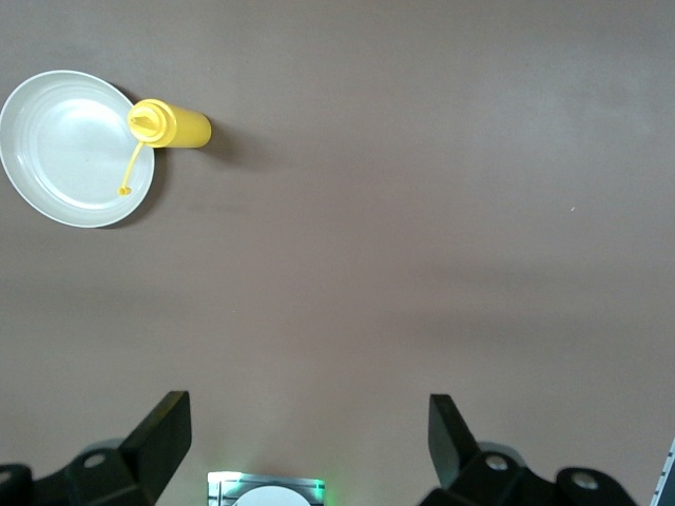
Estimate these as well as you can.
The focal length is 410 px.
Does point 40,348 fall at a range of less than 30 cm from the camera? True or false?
false
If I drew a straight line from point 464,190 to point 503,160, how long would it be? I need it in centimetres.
6.6 cm
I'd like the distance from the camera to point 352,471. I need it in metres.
0.684 m
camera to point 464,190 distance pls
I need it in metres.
0.571 m
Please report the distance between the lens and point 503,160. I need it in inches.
22.1 in
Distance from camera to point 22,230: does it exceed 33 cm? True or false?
true
